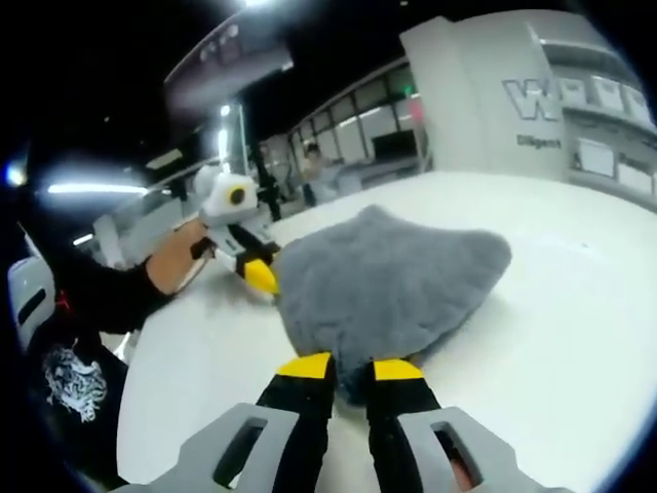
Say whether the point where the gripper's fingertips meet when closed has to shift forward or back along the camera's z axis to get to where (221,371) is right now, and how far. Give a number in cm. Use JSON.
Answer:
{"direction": "forward", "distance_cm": 3.4}

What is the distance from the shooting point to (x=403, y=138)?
291.3 centimetres

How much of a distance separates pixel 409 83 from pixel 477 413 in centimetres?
399.5

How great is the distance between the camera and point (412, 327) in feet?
0.375

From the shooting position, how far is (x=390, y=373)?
0.088 metres

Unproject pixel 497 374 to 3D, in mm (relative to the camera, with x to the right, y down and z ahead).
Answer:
(105, 80, 102)

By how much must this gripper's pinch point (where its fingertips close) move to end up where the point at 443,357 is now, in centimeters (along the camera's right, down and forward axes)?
(6.2, 1.9, 0.5)

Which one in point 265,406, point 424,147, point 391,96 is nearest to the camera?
point 265,406

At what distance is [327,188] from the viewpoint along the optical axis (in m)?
2.536

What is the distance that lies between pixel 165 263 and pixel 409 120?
3.887 meters

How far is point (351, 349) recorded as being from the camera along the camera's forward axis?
0.362 ft

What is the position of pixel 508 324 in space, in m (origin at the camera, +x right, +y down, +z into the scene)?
(0.137, 0.056, 0.134)

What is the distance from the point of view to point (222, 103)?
0.481 m

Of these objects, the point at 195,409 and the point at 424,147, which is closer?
the point at 195,409

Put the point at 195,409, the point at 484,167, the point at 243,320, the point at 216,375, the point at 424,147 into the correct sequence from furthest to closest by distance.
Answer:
the point at 424,147, the point at 484,167, the point at 243,320, the point at 216,375, the point at 195,409

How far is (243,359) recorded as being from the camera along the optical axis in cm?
17.3

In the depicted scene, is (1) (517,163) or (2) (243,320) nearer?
(2) (243,320)

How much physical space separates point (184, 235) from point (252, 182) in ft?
0.517

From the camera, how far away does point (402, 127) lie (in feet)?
10.630

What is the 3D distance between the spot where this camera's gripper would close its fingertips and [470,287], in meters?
0.083

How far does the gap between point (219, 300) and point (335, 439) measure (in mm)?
271

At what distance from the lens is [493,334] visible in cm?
13.3

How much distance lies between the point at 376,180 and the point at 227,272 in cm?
210.3

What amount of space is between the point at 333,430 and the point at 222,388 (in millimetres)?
107

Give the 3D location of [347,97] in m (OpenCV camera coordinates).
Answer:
(0.115, -3.409, 3.772)

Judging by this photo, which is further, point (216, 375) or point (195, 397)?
point (216, 375)

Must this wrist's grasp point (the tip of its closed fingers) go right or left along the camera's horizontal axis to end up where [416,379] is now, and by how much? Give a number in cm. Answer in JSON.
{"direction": "right", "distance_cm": 2.1}
